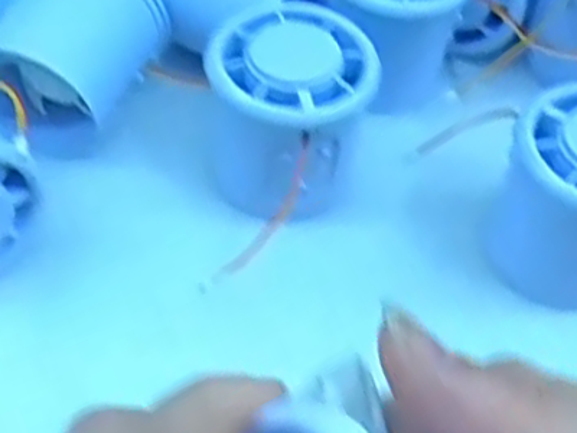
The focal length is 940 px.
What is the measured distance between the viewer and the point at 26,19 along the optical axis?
332 millimetres

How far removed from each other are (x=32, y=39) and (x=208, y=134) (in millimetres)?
71

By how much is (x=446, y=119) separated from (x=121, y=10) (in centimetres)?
12.8

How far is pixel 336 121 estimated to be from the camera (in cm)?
30.6

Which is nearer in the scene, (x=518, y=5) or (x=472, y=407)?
(x=472, y=407)

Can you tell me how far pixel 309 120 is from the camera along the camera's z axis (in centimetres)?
29.8

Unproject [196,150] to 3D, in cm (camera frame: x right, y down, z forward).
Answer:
(-3.3, -2.4, 34.3)

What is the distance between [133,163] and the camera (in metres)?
0.342

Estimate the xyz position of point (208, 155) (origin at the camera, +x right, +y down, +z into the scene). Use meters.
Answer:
(-0.029, -0.022, 0.342)

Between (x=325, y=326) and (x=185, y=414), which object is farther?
(x=325, y=326)

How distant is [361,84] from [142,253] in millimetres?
94

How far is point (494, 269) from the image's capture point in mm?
330

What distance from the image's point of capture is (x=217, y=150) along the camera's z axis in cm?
34.2

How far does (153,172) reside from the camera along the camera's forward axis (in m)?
0.339

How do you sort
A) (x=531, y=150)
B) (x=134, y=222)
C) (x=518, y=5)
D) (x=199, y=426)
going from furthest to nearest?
(x=518, y=5) > (x=134, y=222) > (x=531, y=150) > (x=199, y=426)

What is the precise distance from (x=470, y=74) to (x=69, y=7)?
0.165m

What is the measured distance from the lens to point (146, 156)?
0.343 metres

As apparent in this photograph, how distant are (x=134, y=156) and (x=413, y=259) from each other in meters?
0.107

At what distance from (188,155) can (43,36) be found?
66mm

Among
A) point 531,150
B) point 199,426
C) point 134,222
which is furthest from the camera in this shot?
point 134,222

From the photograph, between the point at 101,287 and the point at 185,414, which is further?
the point at 101,287

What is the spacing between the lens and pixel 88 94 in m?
0.340

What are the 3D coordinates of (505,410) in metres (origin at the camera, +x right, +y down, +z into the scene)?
(0.035, 0.031, 0.151)
